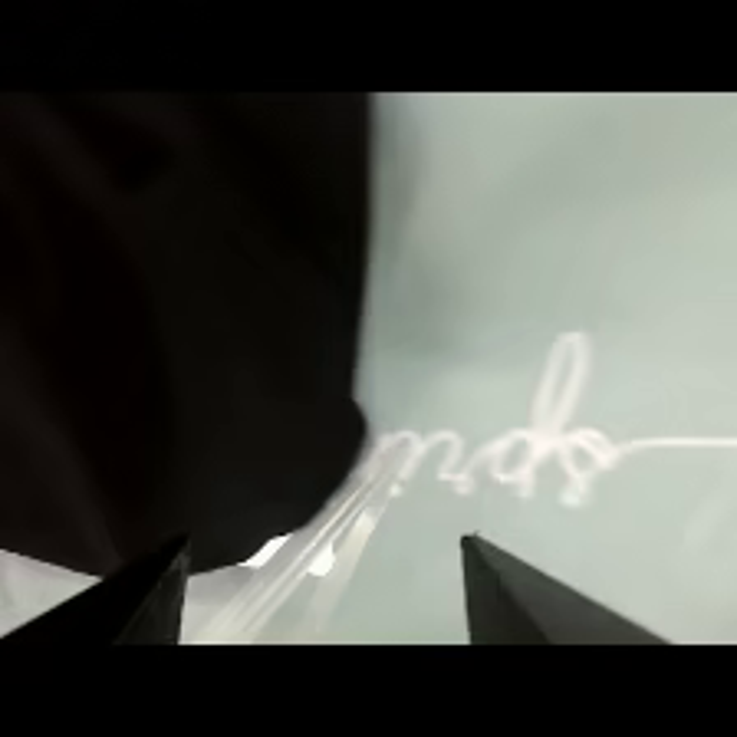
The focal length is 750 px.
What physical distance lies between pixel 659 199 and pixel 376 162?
7.0cm

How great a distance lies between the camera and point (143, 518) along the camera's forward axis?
0.29m

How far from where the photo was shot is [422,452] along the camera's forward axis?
229 millimetres

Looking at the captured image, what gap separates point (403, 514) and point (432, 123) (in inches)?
4.66

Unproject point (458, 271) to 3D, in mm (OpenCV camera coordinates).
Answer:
(37, -37, 201)

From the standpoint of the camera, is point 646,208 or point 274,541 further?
point 274,541

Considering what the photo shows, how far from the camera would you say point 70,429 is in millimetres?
296

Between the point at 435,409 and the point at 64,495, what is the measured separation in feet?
0.57

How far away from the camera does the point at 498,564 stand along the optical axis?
0.17 metres

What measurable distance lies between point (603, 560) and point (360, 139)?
13.4 cm

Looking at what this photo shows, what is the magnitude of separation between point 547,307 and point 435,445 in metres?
0.06

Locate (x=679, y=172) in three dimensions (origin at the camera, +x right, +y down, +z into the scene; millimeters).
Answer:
(80, -53, 168)

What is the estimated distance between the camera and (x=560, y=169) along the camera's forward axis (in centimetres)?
18.0

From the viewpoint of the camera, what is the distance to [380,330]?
0.712 feet

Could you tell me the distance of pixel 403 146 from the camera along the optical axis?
193 millimetres

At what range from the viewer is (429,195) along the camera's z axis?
0.20 meters

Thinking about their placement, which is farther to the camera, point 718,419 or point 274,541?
point 274,541

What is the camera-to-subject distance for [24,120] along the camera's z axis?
24.1 centimetres

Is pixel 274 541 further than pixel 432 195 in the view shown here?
Yes

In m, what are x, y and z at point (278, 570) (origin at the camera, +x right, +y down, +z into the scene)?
(-0.015, 0.059, 0.277)

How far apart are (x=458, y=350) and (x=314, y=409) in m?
0.05
